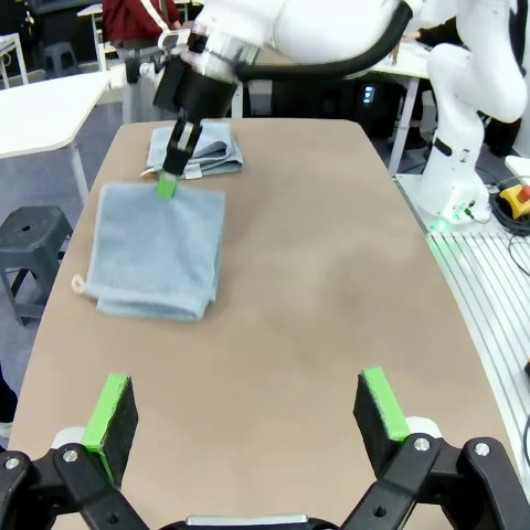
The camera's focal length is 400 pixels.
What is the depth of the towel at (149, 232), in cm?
54.0
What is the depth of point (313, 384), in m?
0.455
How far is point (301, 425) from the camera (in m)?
0.419
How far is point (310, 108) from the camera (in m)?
1.895
